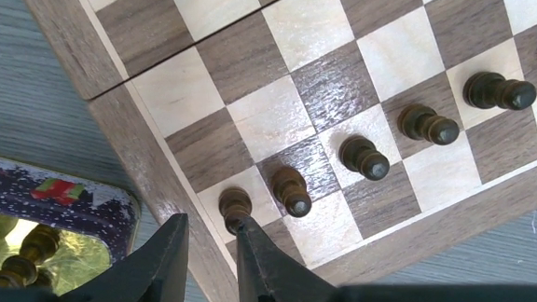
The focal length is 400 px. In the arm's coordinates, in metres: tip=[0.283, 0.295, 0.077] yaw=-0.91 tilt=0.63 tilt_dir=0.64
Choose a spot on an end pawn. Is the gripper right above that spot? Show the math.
End pawn: pixel (235, 203)
Where the gripper would land: (209, 193)
Offset right in the picture: about 0.012 m
Offset up in the picture: about -0.001 m
Picture right, in the arm's axes = (cos(yaw), sin(yaw)) = (cos(-0.91), sin(-0.91)) = (0.614, -0.790)
Picture up, in the arm's axes = (-sin(yaw), cos(yaw)) = (0.790, 0.614)
Move = offset right * picture right + offset up * picture up = 0.012 * (0.614, -0.790) + (-0.001) * (0.790, 0.614) = (0.007, -0.010) m
Goal = tip + move = (0.283, 0.295) + (0.007, -0.010) = (0.290, 0.285) m
Distance to move = sqrt(0.007^2 + (-0.010)^2) = 0.012 m
Lined up (within 0.02 m)? 0.012 < 0.02, so yes
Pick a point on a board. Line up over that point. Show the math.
Board: pixel (312, 40)
Where the gripper would land: (209, 193)
Offset right in the picture: about 0.044 m
Offset up in the picture: about 0.067 m
Picture right, in the arm's axes = (cos(yaw), sin(yaw)) = (cos(-0.91), sin(-0.91)) = (0.614, -0.790)
Picture up, in the arm's axes = (-sin(yaw), cos(yaw)) = (0.790, 0.614)
Move = offset right * picture right + offset up * picture up = 0.044 * (0.614, -0.790) + 0.067 * (0.790, 0.614) = (0.080, 0.006) m
Goal = tip + move = (0.283, 0.295) + (0.080, 0.006) = (0.363, 0.301) m
Distance to move = sqrt(0.080^2 + 0.006^2) = 0.080 m
Lined up already (within 0.02 m)? 0.080 >= 0.02, so no
